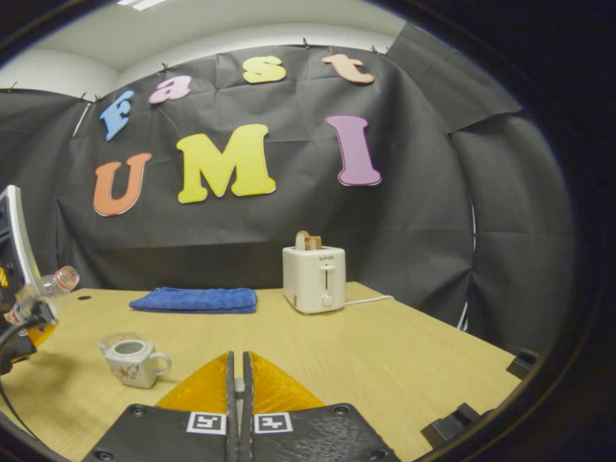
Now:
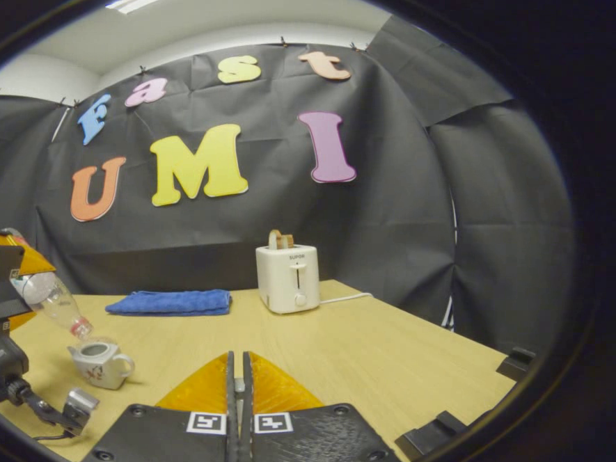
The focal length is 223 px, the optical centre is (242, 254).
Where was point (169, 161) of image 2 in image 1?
[196, 158]
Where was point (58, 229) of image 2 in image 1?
[79, 223]
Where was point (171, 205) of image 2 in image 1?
[198, 203]
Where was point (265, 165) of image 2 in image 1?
[293, 166]
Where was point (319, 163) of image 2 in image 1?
[346, 166]
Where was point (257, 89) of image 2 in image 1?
[283, 90]
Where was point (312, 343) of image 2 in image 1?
[339, 343]
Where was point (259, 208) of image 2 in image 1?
[287, 208]
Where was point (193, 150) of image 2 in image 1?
[220, 149]
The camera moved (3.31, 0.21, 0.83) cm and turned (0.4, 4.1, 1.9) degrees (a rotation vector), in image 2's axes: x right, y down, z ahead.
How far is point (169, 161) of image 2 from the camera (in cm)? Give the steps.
Same point in image 1: (196, 158)
Lens distortion: too large to triangulate
Depth ≈ 76.1 cm
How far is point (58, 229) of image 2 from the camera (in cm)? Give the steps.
Same point in image 1: (79, 223)
Lens distortion: too large to triangulate
Depth ≈ 79.7 cm
